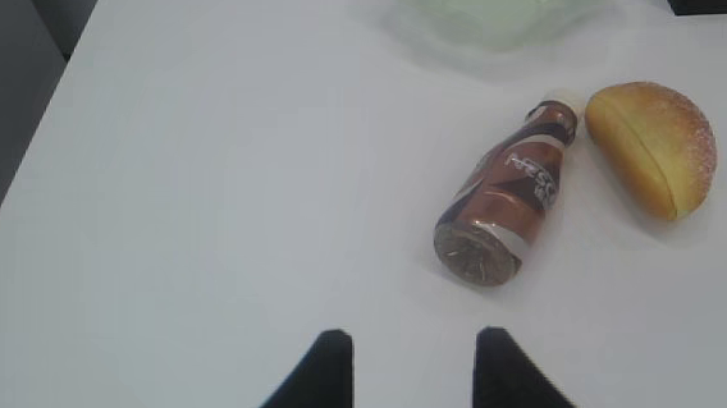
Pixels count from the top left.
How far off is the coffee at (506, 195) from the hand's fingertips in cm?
27.2 centimeters
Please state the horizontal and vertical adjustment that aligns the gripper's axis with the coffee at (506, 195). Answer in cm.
right by 6.0 centimeters, then down by 5.6 centimeters
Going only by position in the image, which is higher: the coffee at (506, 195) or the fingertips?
the coffee at (506, 195)
